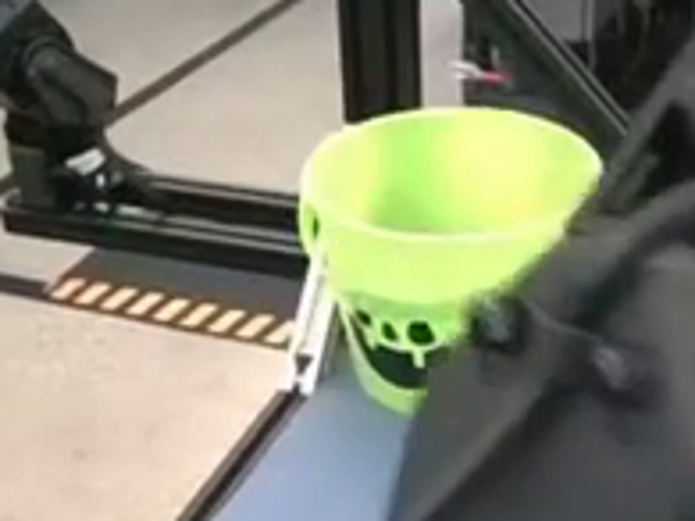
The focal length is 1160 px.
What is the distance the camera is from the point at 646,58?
2.977 metres

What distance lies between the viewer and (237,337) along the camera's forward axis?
2.229 m

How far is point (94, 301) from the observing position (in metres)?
2.394

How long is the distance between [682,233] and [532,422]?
0.044 meters

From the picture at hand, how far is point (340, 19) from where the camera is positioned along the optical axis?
24.75 inches

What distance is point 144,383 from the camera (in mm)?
2115

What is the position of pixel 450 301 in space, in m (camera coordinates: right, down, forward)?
(0.048, 0.020, 0.533)

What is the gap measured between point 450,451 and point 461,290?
0.320 m

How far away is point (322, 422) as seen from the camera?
588mm

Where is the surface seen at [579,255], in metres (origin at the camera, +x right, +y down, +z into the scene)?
(0.041, -0.001, 0.204)

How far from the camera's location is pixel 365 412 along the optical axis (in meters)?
0.595

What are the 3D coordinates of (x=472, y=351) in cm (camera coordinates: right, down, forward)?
(2.4, 1.7, 21.5)

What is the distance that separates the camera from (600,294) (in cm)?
20.0

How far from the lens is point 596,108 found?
593 mm

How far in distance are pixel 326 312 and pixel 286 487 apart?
0.371 feet

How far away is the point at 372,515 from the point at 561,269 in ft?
1.116
